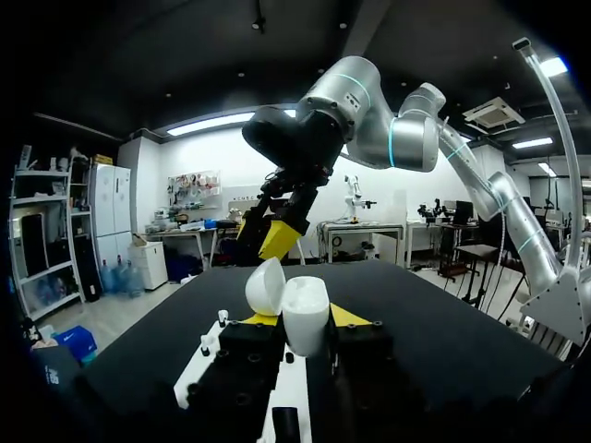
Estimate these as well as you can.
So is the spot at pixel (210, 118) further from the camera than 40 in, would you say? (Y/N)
Y
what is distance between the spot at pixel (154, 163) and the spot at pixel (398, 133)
The distance is about 415.5 cm.
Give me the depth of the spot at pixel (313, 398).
Looks like 15.7 cm.
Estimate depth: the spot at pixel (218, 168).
296.1 cm.
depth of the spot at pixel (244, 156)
It's roughly 297.7 cm from the lens.
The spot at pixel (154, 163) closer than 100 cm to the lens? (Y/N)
N
